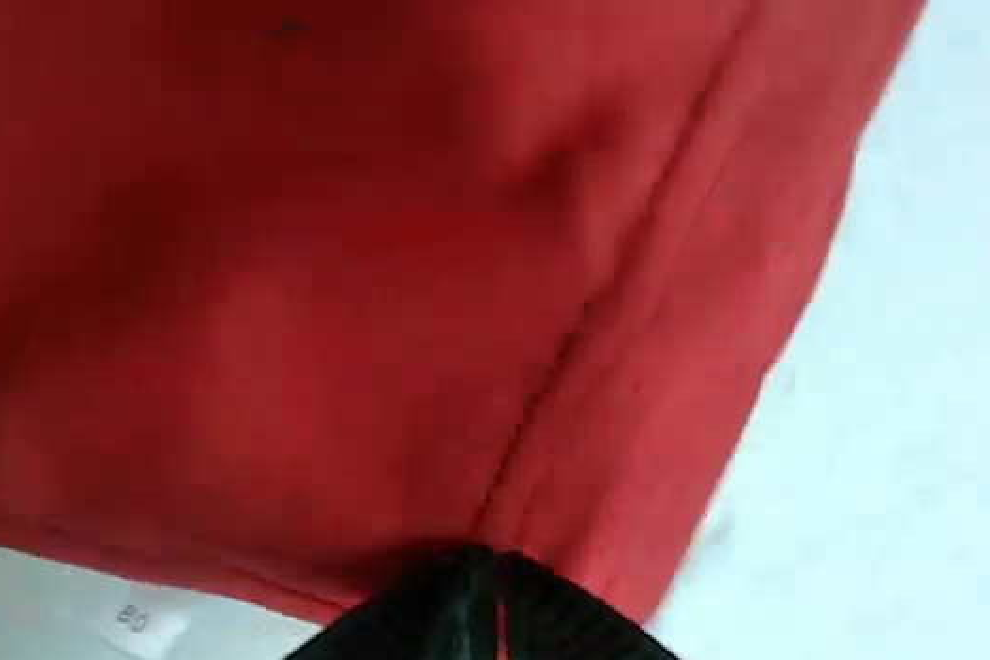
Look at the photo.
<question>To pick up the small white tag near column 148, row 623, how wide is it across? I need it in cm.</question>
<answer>About 1.1 cm.</answer>
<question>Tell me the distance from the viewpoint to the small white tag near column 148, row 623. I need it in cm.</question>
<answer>About 14.7 cm.</answer>
